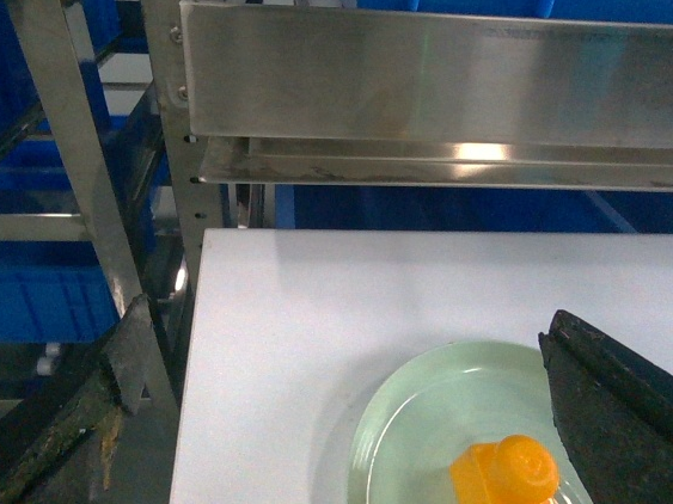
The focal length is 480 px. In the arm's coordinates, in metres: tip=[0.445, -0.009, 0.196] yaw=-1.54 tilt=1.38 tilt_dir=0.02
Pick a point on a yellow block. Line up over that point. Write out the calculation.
Yellow block: pixel (505, 475)
Where the gripper would land: below the image
Error right in the image ≈ 0.082 m
Error up in the image ≈ 0.019 m
Image right, in the arm's axes = (cos(yaw), sin(yaw)) = (cos(-1.54), sin(-1.54)) = (0.031, -1.000)
Image up, in the arm's axes = (-sin(yaw), cos(yaw)) = (1.000, 0.031)
Move = error right * image right + error up * image up = 0.082 * (0.031, -1.000) + 0.019 * (1.000, 0.031) = (0.022, -0.081) m
Target = tip + move = (0.445, -0.009) + (0.022, -0.081) = (0.467, -0.090) m
Length of the move = sqrt(0.022^2 + (-0.081)^2) = 0.084 m
Lined up before the move (within 0.02 m)? 0.084 >= 0.02, so no
